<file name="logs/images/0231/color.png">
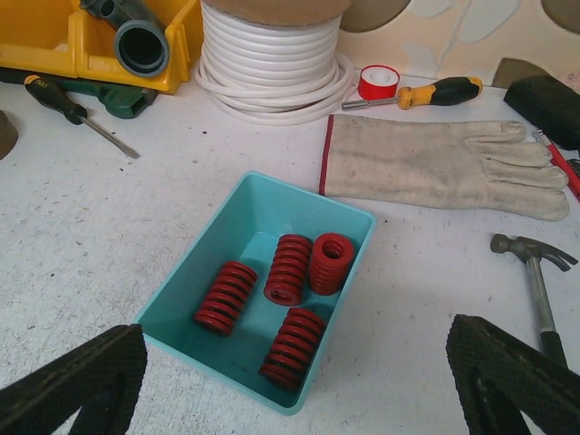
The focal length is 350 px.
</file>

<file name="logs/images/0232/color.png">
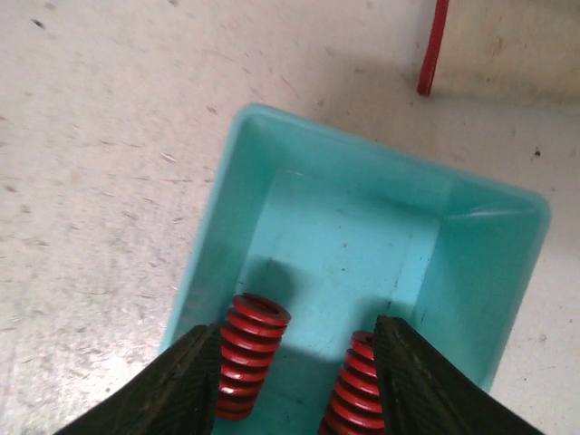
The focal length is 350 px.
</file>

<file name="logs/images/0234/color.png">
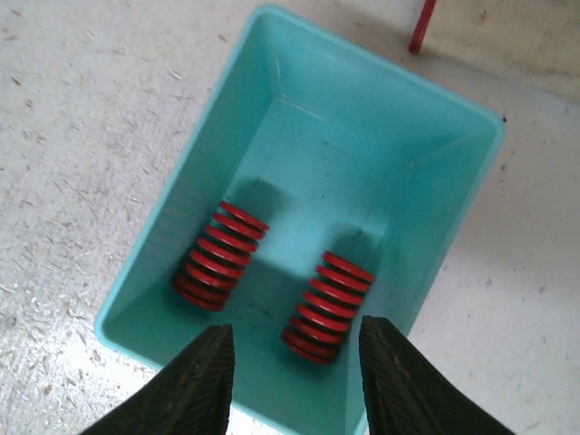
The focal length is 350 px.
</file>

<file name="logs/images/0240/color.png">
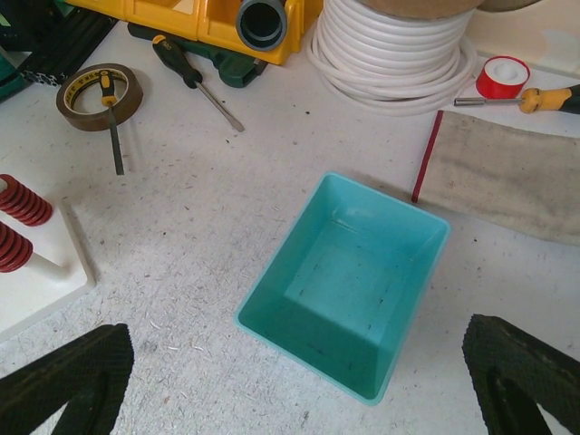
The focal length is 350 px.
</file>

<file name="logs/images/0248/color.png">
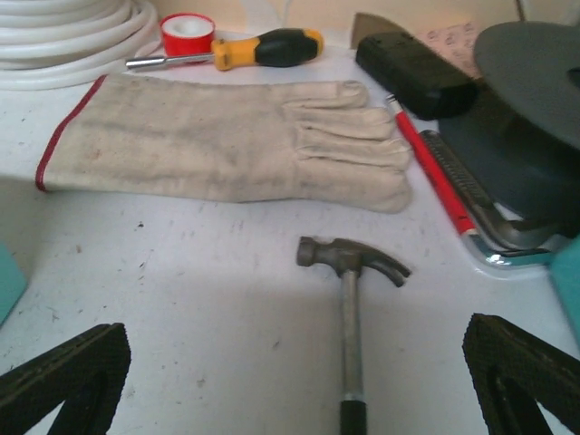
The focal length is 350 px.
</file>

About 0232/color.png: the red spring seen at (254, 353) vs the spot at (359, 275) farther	The spot at (359, 275).
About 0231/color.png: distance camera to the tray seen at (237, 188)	27 centimetres.
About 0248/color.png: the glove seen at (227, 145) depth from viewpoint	24 centimetres.
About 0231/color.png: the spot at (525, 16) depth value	44 centimetres.
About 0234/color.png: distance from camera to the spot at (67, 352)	19 centimetres.
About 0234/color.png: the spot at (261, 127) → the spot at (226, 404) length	15 centimetres.
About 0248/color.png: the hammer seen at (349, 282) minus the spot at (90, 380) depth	12 centimetres.
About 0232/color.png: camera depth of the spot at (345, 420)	16 centimetres.
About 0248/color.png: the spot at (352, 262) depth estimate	20 centimetres.
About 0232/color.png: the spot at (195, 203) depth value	19 centimetres.
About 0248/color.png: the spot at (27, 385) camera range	6 centimetres.
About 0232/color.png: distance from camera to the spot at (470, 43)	17 centimetres.
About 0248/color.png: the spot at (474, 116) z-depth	32 centimetres.
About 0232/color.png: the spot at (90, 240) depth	19 centimetres.
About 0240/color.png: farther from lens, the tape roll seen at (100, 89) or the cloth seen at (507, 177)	The tape roll.
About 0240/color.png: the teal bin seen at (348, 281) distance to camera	32 centimetres.
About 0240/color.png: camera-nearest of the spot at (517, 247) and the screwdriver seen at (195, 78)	The spot at (517, 247).
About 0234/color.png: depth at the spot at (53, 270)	20 centimetres.
